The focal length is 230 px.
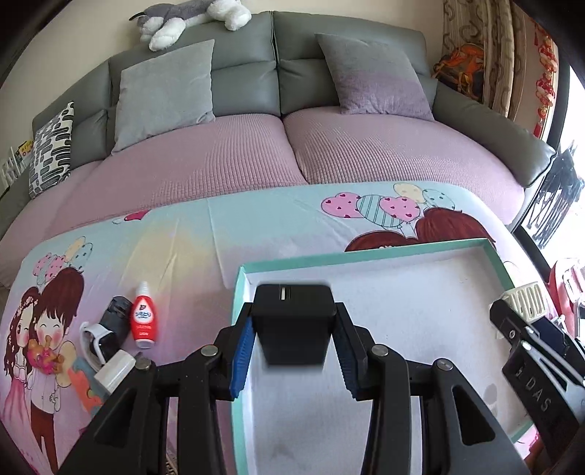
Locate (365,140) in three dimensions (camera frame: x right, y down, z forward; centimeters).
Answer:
(16.9, -25.5, 44.9)

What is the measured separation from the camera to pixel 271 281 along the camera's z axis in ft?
0.677

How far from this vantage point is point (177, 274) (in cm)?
23.0

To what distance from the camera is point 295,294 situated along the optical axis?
11.1 centimetres

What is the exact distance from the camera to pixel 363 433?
124mm

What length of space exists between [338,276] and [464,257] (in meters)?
0.167

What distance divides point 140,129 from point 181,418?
2.697 feet

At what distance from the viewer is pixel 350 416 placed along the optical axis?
13.5cm

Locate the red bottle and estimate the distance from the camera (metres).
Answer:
[145, 318], 0.180 metres

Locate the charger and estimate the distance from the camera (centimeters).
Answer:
[294,323], 10.5 centimeters

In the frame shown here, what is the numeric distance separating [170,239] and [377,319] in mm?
260

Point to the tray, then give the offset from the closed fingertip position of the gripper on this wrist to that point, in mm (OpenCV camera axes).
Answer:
[402, 252], offset (110, -34, 73)

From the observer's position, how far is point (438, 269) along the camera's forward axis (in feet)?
0.698

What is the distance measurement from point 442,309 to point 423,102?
83.8 cm

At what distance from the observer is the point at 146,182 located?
1.274ft

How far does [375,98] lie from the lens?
0.584 meters

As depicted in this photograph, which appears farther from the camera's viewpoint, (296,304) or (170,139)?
(170,139)

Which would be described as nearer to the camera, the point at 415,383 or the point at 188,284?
the point at 415,383

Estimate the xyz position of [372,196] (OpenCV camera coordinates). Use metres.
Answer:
(0.118, -0.081, 0.308)

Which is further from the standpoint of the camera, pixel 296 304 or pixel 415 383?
pixel 296 304
